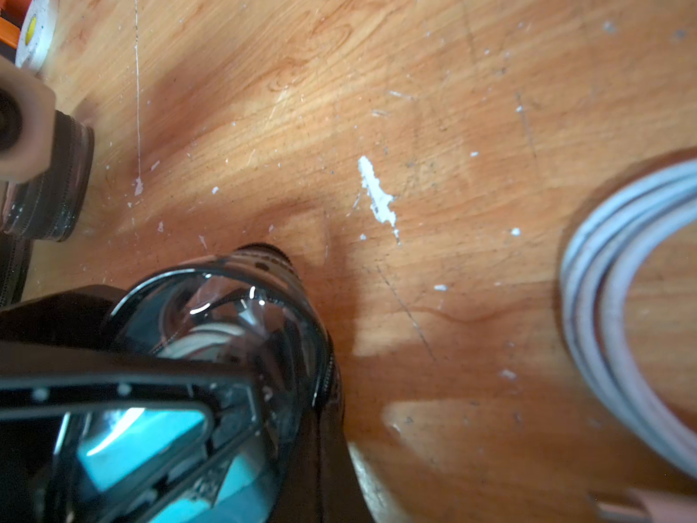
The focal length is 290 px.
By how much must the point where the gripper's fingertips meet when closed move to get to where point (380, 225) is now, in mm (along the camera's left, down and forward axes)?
(-19, -60, 6)

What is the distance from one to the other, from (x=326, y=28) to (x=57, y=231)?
0.885 feet

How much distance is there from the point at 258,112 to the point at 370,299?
0.325 feet

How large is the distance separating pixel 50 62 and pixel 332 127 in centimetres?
41.8

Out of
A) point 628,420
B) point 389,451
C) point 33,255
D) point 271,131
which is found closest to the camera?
point 628,420

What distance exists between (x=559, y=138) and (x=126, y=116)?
256 millimetres

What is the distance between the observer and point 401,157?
10.1 cm

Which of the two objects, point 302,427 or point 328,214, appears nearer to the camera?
point 302,427

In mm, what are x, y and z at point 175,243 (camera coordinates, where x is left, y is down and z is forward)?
(97, -9, 154)

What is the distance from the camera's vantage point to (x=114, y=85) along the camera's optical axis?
21.2 cm

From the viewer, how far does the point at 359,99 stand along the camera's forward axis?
11.1 centimetres

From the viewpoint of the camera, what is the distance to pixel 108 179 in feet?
0.654

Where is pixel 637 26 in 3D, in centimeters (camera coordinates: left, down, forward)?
(-7.1, -5.4, 7.8)

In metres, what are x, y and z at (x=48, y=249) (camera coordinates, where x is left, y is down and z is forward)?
(0.273, -0.011, 0.239)

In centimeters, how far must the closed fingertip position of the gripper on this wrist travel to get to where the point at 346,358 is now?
2.0

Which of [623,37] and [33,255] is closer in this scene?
[623,37]

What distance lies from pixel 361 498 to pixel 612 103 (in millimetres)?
105

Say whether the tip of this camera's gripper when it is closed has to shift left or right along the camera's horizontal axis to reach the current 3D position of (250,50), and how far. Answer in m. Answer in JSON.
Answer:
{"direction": "left", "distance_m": 0.041}

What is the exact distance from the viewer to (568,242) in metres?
0.080

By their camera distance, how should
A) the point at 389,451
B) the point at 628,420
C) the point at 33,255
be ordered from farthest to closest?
1. the point at 33,255
2. the point at 389,451
3. the point at 628,420

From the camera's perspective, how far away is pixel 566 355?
78 mm

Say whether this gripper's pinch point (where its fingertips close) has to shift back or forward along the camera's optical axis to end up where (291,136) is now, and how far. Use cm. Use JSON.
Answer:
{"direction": "forward", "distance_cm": 2.8}

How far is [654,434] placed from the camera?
64mm

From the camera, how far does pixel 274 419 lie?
8.7cm

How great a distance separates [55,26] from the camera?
12.04 inches

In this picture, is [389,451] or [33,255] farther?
[33,255]
